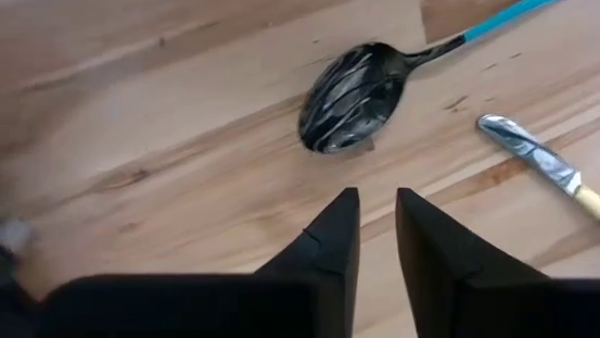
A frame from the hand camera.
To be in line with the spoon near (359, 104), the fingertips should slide 0.6 centimeters left.
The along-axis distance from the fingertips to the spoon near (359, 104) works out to 4.7 centimeters.
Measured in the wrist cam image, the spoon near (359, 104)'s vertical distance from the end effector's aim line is 2.1 centimeters up.
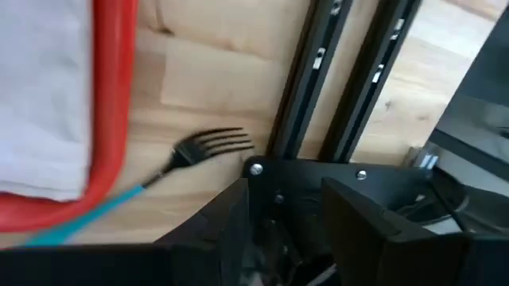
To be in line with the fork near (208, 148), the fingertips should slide 5.2 centimeters left.
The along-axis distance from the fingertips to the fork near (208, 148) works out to 9.8 centimeters.
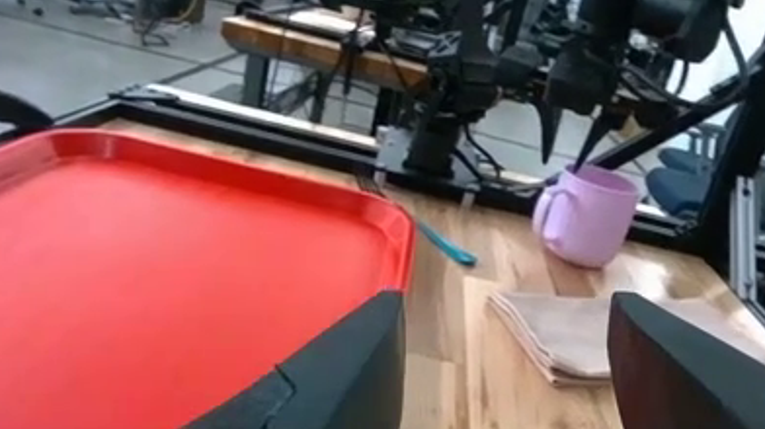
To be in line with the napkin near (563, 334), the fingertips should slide 7.1 centimeters right.
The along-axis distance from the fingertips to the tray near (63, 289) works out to 26.0 centimeters.
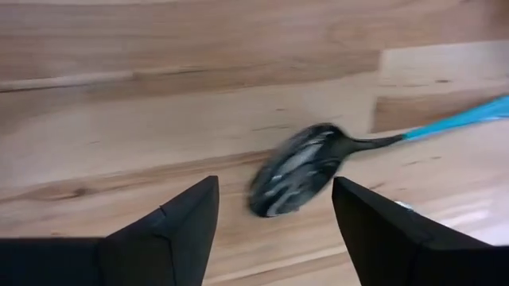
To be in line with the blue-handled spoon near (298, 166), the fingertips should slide 0.9 centimeters right.
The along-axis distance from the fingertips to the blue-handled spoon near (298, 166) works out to 1.0 centimeters.
